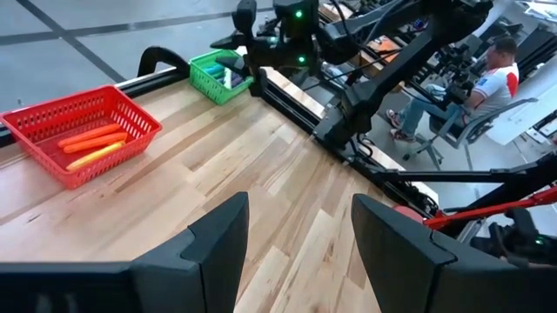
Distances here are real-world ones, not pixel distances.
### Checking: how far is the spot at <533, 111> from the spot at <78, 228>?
549.8 cm

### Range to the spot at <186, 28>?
262.6 cm

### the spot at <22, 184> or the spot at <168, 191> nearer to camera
The spot at <22, 184>

